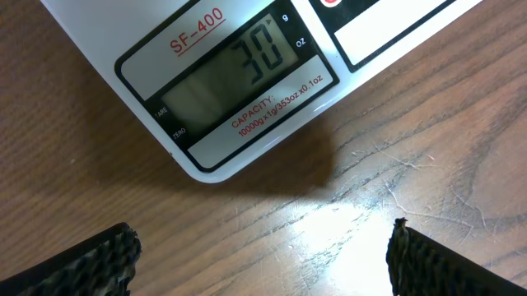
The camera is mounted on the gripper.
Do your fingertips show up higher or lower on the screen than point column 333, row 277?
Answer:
The fingertips are higher in the image.
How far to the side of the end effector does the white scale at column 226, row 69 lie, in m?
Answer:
Taken left-right from the claw, the white scale at column 226, row 69 is located 0.014 m to the left.
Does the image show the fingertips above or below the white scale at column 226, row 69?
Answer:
The fingertips appear below the white scale at column 226, row 69 in the image.
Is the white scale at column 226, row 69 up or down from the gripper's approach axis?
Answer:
To aim directly at the white scale at column 226, row 69, the end effector must shift, in its own frame, up.
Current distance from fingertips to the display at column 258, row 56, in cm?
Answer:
Right now, the display at column 258, row 56 is 6.9 cm from the gripper tips.
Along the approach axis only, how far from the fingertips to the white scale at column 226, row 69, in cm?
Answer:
The axial distance from the jaws to the white scale at column 226, row 69 is 3.4 cm.
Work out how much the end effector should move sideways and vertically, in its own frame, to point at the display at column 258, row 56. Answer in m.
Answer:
To line the gripper up with the display at column 258, row 56 in its own frame, it should move 0.002 m to the left and 0.059 m up.
